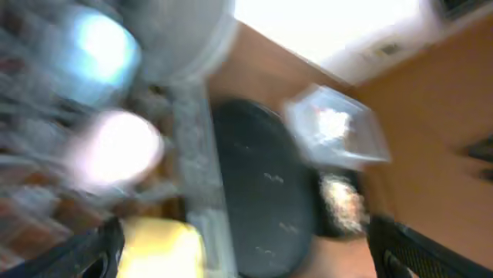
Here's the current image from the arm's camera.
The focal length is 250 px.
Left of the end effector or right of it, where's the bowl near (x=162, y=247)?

Left.

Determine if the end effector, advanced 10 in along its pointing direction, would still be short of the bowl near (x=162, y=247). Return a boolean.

False

